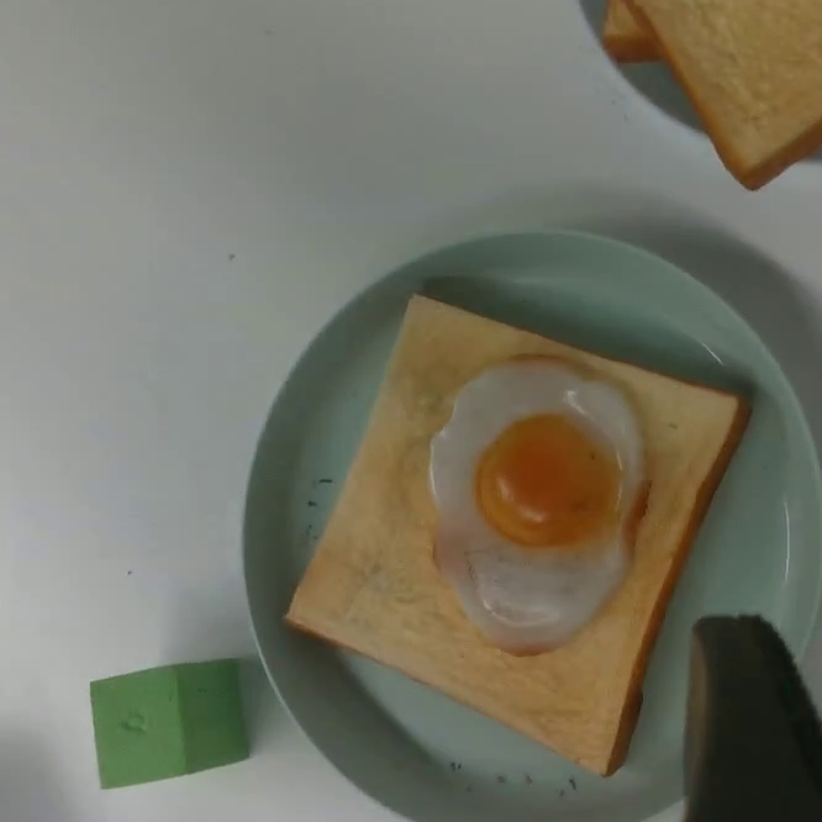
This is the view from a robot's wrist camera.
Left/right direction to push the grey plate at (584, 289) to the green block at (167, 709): left.
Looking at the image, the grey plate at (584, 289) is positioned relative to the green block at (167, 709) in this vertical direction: up.
